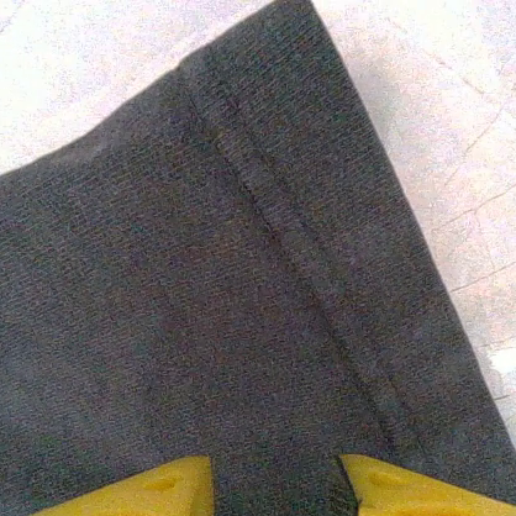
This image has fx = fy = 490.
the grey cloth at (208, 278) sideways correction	left by 0.012 m
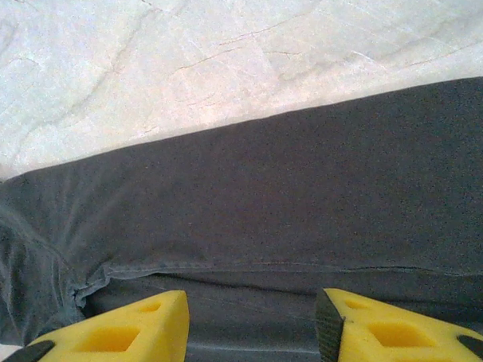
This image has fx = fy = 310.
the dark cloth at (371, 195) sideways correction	right by 0.082 m
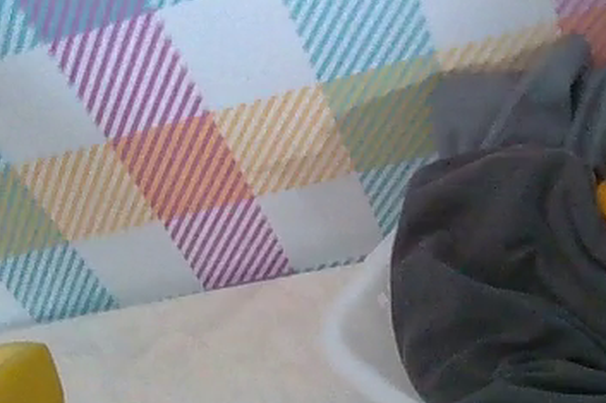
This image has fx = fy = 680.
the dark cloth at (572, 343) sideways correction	right by 0.088 m
